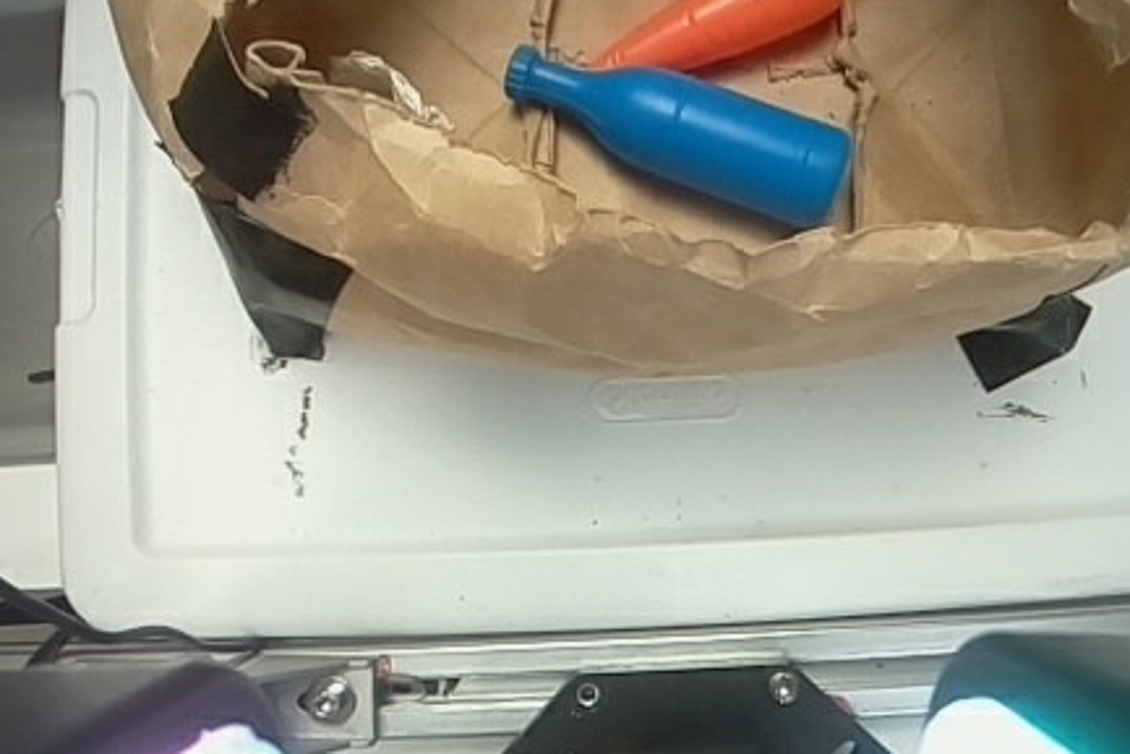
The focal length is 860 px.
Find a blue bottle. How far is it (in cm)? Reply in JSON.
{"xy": [718, 142], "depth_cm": 26.5}
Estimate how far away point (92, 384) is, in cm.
29.2
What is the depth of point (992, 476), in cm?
28.7
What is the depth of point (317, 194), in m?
0.173
